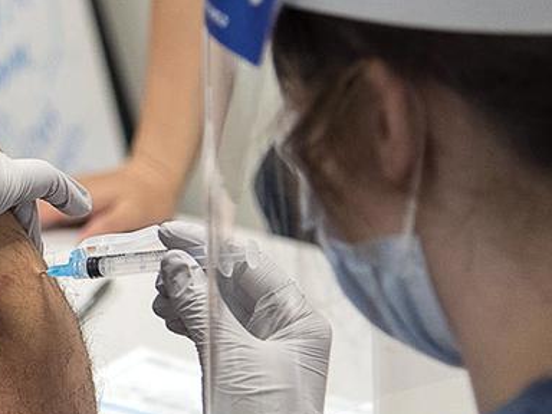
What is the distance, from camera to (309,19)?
785mm

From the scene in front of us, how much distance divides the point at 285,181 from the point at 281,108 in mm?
56

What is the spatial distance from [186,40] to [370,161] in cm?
140

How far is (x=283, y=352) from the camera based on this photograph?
101 centimetres

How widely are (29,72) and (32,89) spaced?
0.10ft

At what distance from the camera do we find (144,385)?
1770 mm

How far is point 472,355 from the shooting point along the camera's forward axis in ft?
2.66

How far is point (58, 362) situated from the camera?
4.05ft

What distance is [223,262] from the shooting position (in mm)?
952

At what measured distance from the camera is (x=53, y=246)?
1729mm

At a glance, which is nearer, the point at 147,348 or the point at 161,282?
the point at 161,282

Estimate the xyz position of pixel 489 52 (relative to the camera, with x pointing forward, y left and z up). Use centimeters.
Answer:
(73, -11, 8)

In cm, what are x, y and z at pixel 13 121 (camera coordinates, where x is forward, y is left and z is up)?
(258, 46, 15)

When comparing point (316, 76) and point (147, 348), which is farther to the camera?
point (147, 348)

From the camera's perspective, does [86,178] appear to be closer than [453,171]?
No

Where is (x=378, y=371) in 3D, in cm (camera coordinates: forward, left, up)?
(94, -7, -10)

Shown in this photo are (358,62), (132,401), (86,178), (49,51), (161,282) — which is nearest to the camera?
(358,62)

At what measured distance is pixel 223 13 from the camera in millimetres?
826

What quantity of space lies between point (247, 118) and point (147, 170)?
1318 millimetres

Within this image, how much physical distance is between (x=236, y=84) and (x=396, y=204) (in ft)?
0.41

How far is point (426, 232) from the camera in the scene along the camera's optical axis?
2.63ft

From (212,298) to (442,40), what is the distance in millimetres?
302

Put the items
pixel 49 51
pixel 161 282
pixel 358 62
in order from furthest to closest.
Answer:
pixel 49 51 → pixel 161 282 → pixel 358 62
